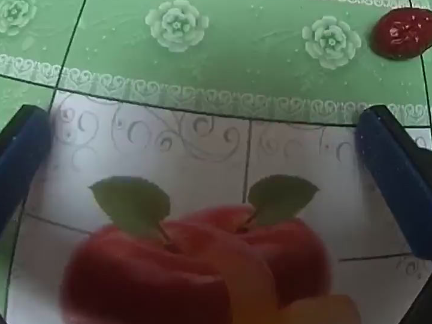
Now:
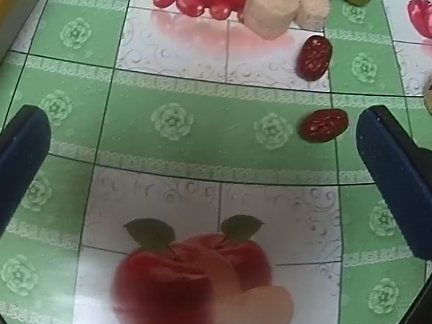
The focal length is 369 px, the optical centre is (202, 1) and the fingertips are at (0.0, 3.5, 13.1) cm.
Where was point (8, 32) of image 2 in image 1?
out of view
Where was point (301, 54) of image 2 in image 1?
out of view
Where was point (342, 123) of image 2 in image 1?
out of view
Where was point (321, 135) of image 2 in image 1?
[407, 45]
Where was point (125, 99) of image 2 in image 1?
out of view
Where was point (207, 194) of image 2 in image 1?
[227, 140]
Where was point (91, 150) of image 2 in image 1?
[54, 68]
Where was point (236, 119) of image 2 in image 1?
[275, 23]
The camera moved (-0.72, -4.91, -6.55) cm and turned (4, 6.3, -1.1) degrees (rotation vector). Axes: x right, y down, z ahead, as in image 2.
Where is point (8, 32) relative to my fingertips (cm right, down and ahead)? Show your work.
In image 1: out of view, so can't triangulate
Depth ≈ 20.0 cm
Right of the camera ≈ -11.8 cm
Down from the camera ≈ 1.9 cm
From the fingertips = (right, down, depth) - fingertips = (-11.8, 1.9, 20.0) - (0.0, 3.5, 13.1) = (-11.8, -1.6, 6.9) cm
Is that point where the fingertips would close? no
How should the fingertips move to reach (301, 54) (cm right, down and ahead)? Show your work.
In image 1: out of view, so can't triangulate
Depth ≈ 21.9 cm
Right of the camera ≈ 6.1 cm
Down from the camera ≈ 3.3 cm
From the fingertips = (right, down, depth) - fingertips = (6.1, 3.3, 21.9) - (0.0, 3.5, 13.1) = (6.1, -0.2, 8.8) cm
Is that point where the fingertips would close? no
